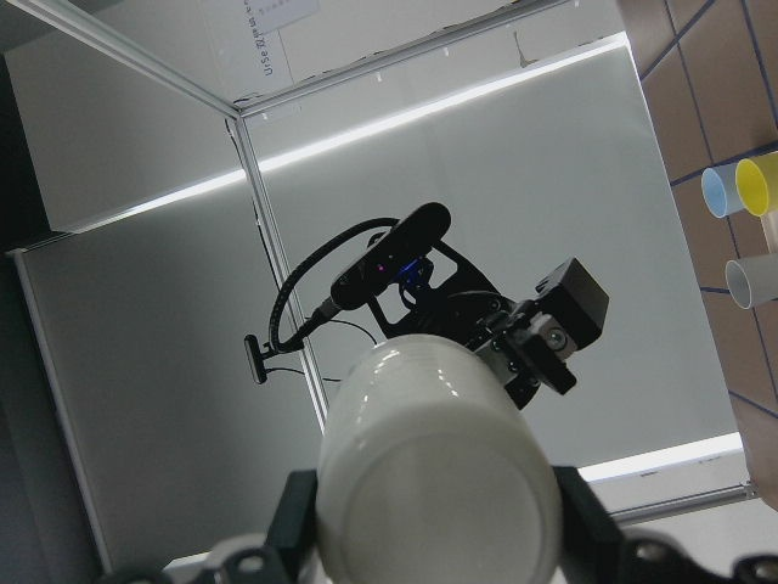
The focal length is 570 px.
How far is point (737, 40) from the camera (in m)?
0.812
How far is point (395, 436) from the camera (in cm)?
13.8
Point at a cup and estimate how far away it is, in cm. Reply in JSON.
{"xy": [757, 173], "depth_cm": 71.3}
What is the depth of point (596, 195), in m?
2.384
